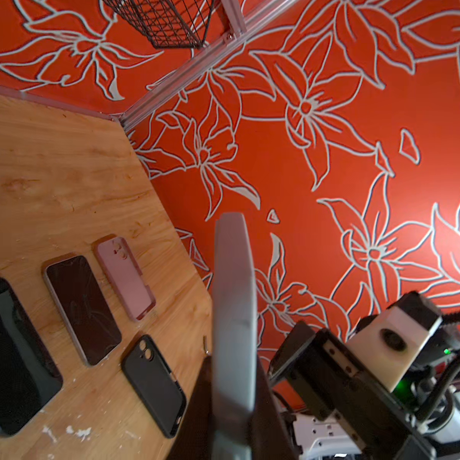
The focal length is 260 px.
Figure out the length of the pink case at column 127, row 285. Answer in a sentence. The real-world length of the pink case at column 127, row 285 comes to approximately 15.2 cm.
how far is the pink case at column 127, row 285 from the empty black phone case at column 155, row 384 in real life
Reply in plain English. Straight-line distance, the empty black phone case at column 155, row 384 to the pink case at column 127, row 285: 16.7 cm.
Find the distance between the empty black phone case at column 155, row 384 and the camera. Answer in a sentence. The empty black phone case at column 155, row 384 appears at a camera distance of 44.0 cm.
